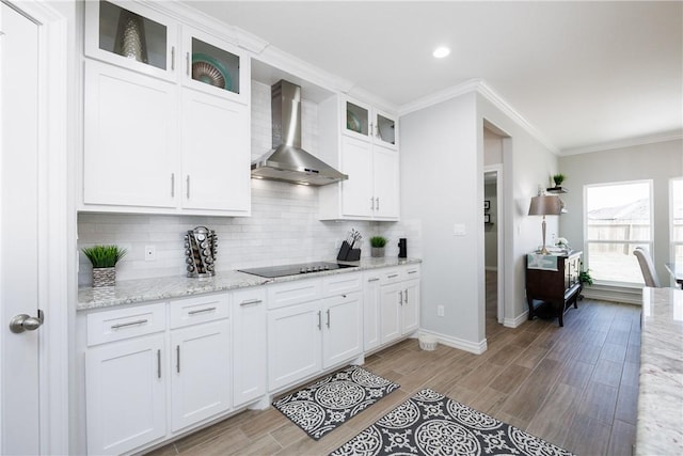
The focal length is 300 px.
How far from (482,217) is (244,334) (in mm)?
2477

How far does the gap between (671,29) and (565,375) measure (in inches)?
111

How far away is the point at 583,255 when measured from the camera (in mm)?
5531

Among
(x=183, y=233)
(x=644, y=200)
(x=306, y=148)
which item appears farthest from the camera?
(x=644, y=200)

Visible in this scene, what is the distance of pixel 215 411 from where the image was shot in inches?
73.5

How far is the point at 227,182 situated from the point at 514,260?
3599mm

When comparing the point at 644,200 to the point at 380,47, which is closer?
the point at 380,47

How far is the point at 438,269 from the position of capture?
3.35 meters

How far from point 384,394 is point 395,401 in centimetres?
11

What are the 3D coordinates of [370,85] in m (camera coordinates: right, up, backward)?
(0.30, 1.46, -3.13)

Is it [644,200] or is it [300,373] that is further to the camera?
[644,200]

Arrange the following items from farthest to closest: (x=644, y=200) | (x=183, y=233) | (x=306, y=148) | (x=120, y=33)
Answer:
(x=644, y=200) > (x=306, y=148) > (x=183, y=233) > (x=120, y=33)

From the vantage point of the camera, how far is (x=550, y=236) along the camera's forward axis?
206 inches

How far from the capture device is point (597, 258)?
17.9ft

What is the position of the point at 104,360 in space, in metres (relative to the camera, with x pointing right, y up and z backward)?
(-1.17, -0.65, -1.50)

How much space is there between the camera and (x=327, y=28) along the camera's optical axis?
2.23 meters

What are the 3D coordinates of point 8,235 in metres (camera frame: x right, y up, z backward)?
(-1.30, -0.03, -1.19)

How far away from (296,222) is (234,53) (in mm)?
1507

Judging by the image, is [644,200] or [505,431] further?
[644,200]

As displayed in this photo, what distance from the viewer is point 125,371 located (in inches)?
61.3

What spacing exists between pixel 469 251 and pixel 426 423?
1687 millimetres

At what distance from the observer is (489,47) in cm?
246

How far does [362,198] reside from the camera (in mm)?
3240
